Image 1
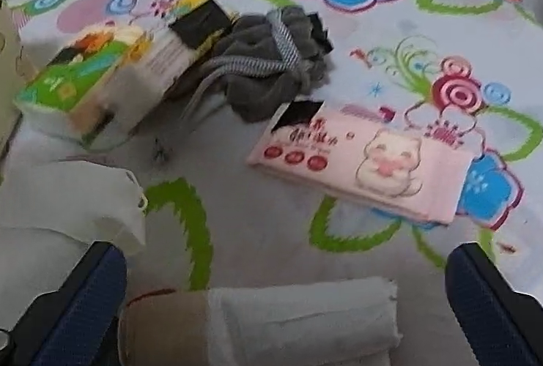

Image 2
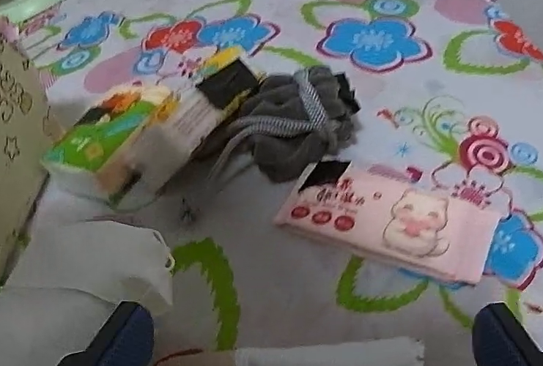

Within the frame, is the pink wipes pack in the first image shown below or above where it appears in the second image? above
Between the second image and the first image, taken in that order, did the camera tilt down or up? down
